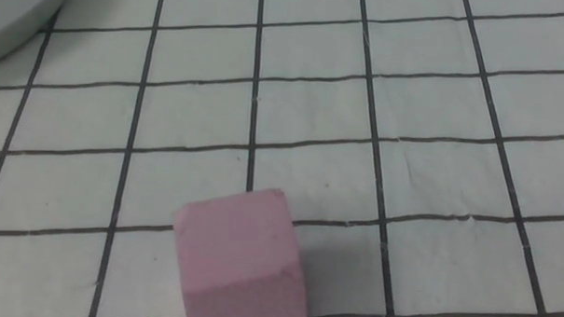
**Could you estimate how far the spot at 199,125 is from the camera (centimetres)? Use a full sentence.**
As far as I can tell, the spot at 199,125 is 33.7 centimetres from the camera.

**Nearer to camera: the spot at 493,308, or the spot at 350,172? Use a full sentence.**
Between the spot at 350,172 and the spot at 493,308, the nearer to the camera turns out to be the spot at 493,308.

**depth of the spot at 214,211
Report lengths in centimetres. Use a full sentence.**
Relative to the camera, the spot at 214,211 sits at a depth of 25.5 centimetres.

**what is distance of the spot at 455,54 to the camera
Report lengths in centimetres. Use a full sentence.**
The camera sees the spot at 455,54 at a depth of 36.1 centimetres.

